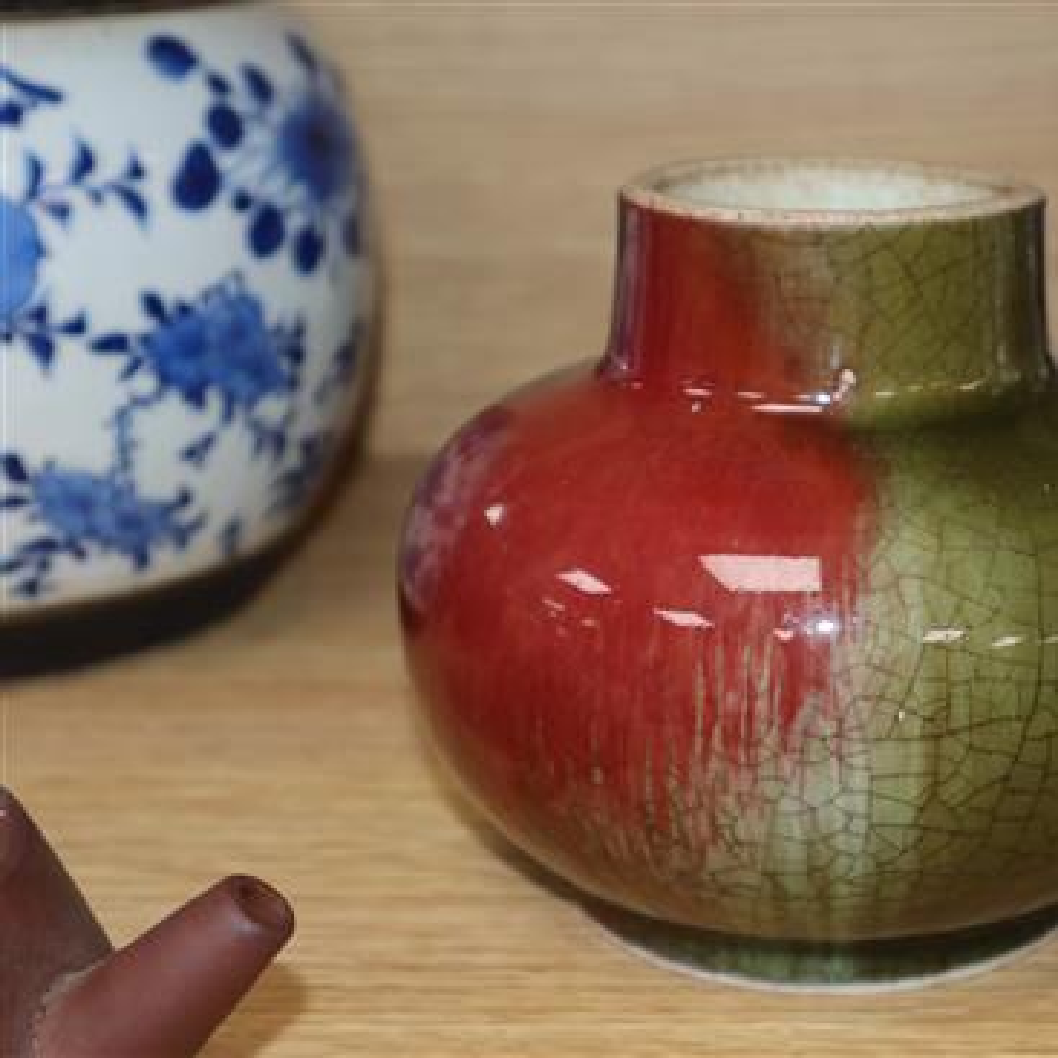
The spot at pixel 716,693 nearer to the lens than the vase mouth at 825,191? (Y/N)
Y.
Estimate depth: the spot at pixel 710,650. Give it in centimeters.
About 60.7 centimeters.
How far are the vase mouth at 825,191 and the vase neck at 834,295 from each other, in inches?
About 2.9 inches.
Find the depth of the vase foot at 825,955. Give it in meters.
About 0.657 meters.
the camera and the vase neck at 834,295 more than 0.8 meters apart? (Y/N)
N.
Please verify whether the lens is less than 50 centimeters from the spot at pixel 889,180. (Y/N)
N.
